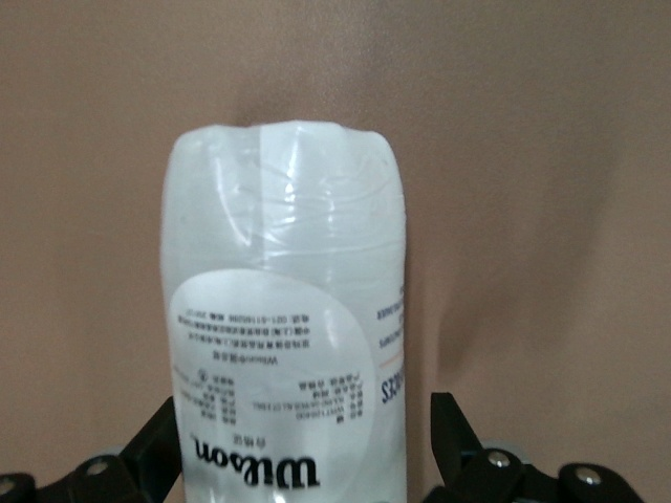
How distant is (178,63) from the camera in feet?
0.53

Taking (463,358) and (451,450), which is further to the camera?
(463,358)

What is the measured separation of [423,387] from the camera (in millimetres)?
173

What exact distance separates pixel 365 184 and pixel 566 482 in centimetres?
8.7

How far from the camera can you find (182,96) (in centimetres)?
16.4

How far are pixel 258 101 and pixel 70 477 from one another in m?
0.14

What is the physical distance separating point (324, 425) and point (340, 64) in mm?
130

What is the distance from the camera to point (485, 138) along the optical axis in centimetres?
15.6

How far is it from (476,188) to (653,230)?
69 mm

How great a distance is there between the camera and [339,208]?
0.11m

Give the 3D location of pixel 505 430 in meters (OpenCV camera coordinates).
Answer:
(0.072, 0.076, 0.173)

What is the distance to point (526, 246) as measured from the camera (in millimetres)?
159

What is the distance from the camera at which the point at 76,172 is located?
173 millimetres

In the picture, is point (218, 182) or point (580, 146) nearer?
point (218, 182)

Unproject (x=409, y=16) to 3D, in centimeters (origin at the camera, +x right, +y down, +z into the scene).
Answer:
(2.7, -9.1, 15.4)

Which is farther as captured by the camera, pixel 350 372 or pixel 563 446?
pixel 563 446

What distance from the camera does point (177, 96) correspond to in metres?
0.16

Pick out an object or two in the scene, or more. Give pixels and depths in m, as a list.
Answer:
- can (284,313): 0.100 m
